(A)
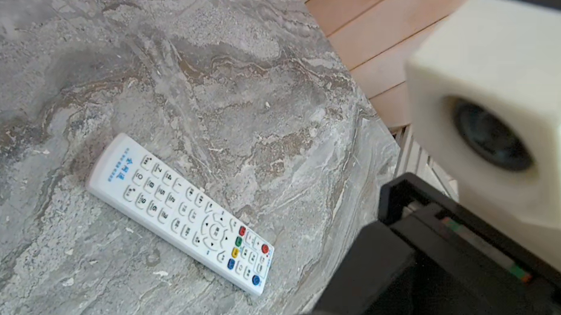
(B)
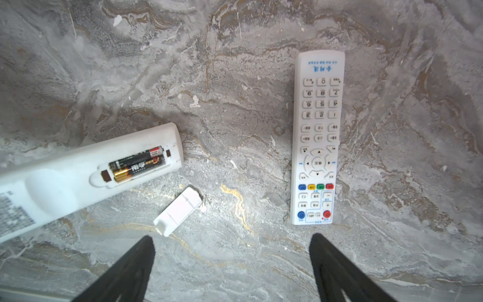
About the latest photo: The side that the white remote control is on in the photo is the right.
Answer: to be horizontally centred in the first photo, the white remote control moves right.
